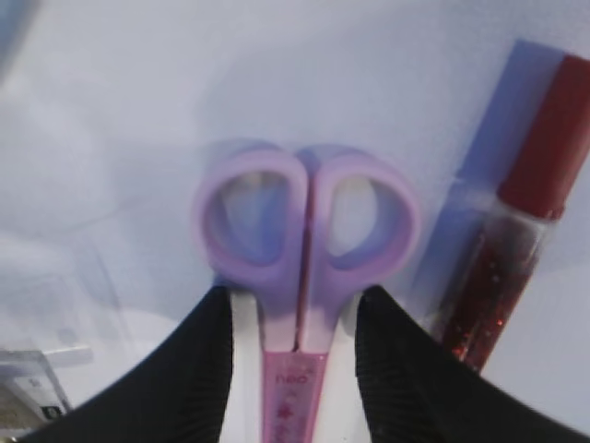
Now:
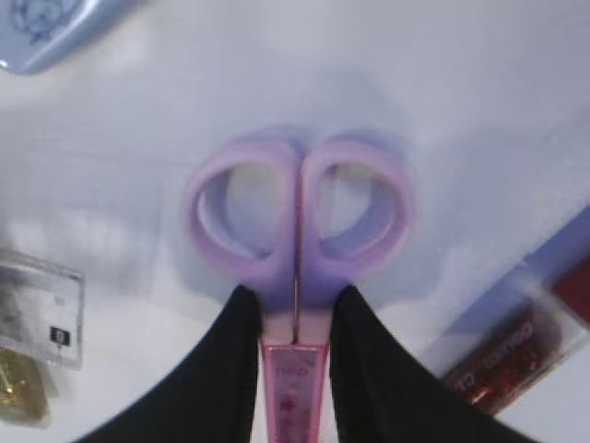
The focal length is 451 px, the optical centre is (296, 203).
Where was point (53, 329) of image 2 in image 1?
[43, 408]
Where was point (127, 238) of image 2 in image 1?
[85, 302]
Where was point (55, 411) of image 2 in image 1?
out of view
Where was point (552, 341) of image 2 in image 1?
[515, 248]
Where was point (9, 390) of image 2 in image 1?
out of view
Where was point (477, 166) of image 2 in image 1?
[363, 109]
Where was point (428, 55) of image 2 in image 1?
[259, 26]
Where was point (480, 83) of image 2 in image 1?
[323, 30]
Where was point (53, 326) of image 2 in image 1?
[43, 405]
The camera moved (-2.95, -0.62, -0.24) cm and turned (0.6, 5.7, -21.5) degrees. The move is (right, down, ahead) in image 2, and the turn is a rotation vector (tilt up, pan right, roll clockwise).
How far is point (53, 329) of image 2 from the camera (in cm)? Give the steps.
Match in image 1: (43, 408)
Lens distortion: small
With the camera's turn undone = (43, 408) rotated by (-0.6, -5.7, 21.5) degrees = (-85, 305)
Disparity in x = -85 - 53 = -138 px
Pixels from centre = -85 - 296 = -381 px
Depth = (focal length × move right - pixels from centre × move ahead) / disparity = (451 × (-2.95) - (-381) × (-0.24)) / (-138) = (-1330.45 - 91.44) / (-138) = -1421.89 / (-138) = 10.3 cm
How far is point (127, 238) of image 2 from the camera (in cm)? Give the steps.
Match in image 1: (85, 302)
Lens distortion: small
With the camera's turn undone = (85, 302) rotated by (-0.6, -5.7, 21.5) degrees = (4, 215)
Disparity in x = 4 - 127 = -123 px
Pixels from centre = 4 - 296 = -292 px
Depth = (focal length × move right - pixels from centre × move ahead) / disparity = (451 × (-2.95) - (-292) × (-0.24)) / (-123) = (-1330.45 - 70.08) / (-123) = -1400.53 / (-123) = 11.4 cm
